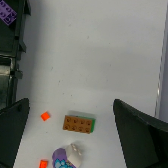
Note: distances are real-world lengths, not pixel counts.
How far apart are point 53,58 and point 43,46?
3.7 centimetres

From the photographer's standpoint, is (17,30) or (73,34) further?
(73,34)

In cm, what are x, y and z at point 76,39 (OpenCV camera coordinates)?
(-1.9, -10.9, 36.1)

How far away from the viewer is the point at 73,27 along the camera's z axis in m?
0.360

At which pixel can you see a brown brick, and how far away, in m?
[79,124], 0.332 m

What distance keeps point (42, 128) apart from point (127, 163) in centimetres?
26.7

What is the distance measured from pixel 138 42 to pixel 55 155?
351mm

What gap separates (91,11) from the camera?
371mm

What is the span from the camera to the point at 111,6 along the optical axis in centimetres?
38.3

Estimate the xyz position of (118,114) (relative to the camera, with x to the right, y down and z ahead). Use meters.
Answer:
(0.030, 0.027, 0.132)

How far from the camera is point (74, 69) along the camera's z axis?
0.360m

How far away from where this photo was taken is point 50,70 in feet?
1.137

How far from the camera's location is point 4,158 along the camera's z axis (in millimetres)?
96

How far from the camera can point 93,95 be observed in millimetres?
370

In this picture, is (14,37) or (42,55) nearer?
(14,37)

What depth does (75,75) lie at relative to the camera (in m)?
0.360

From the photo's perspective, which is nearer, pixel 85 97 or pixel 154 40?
pixel 85 97

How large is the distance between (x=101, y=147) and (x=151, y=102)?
7.13 inches
